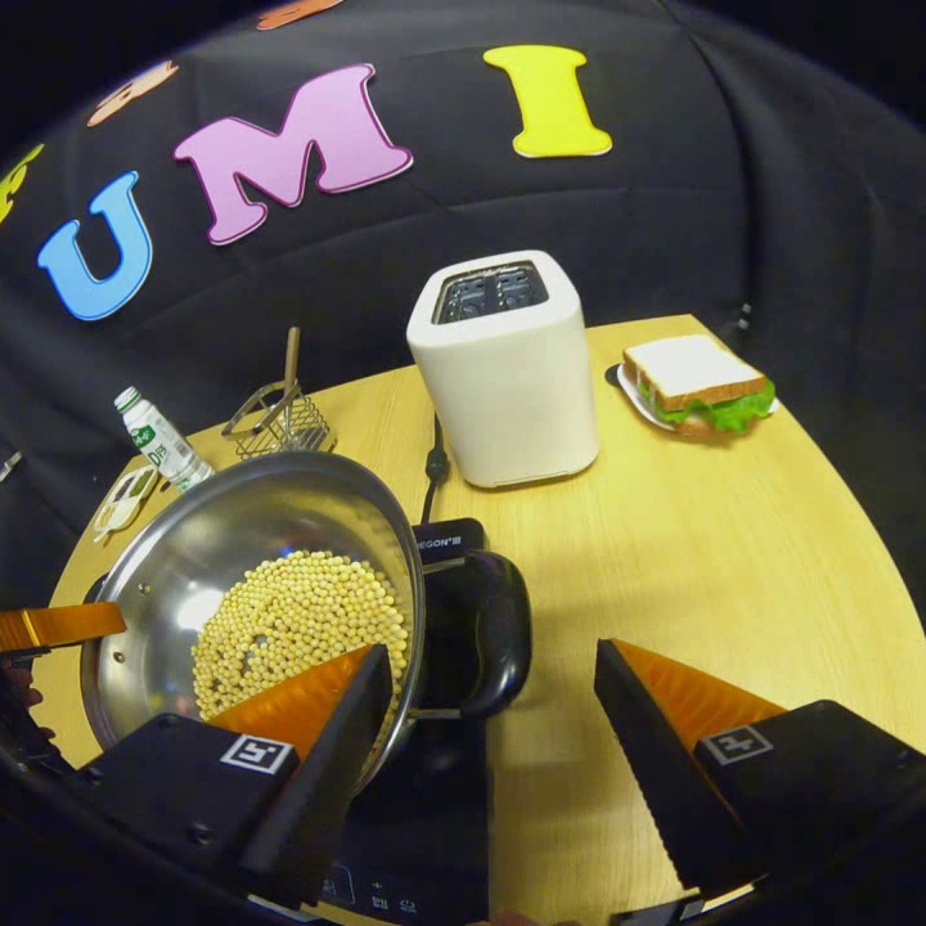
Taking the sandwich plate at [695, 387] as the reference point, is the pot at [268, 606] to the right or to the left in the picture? Left.
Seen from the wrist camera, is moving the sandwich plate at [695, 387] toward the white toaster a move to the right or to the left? Left.
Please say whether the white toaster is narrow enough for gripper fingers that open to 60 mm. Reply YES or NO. NO.
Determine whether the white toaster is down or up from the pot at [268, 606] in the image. Up.
